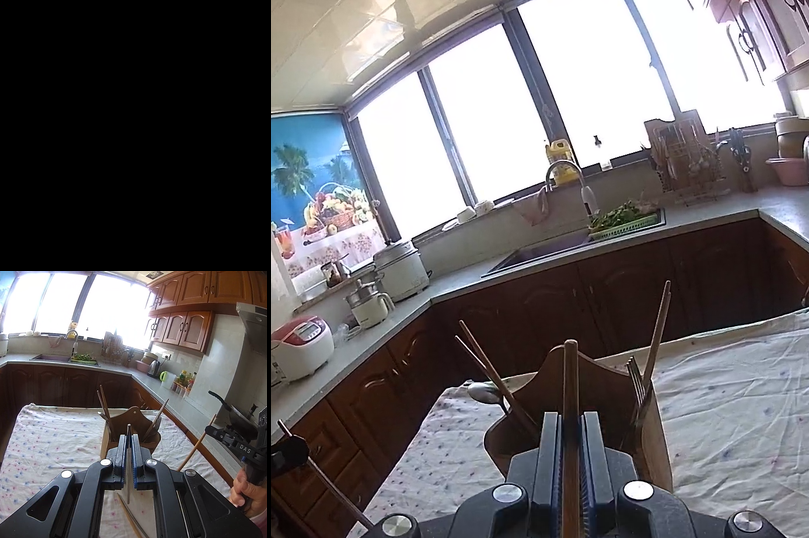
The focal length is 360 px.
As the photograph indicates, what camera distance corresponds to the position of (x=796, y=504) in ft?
0.695

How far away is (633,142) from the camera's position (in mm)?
1821

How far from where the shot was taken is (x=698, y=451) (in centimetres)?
33.8

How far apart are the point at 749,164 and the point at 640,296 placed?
79.1 cm

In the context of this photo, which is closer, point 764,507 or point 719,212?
point 764,507

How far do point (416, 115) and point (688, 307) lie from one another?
2.023 m

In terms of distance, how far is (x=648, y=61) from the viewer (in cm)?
167.5

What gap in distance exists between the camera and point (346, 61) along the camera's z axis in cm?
170.4

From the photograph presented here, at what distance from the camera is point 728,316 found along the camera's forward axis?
4.010 feet

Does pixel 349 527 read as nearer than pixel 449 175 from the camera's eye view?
Yes

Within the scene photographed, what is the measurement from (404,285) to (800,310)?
1.814 metres

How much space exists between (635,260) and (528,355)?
2.080 feet

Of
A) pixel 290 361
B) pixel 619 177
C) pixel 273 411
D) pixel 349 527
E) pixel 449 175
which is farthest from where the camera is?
pixel 449 175

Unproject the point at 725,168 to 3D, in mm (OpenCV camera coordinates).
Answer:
(810, -479, 1420)

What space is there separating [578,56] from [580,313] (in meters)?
1.442

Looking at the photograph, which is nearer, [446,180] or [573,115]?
[573,115]

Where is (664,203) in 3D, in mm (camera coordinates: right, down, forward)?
(570, -323, 1592)

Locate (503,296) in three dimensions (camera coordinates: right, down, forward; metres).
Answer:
(-0.154, 0.111, 1.493)

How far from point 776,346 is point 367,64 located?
2.584m

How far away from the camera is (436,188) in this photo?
7.486 ft

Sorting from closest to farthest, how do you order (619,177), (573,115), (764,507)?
(764,507) → (619,177) → (573,115)

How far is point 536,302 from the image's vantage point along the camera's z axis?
4.777 ft

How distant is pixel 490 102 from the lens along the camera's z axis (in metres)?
2.018
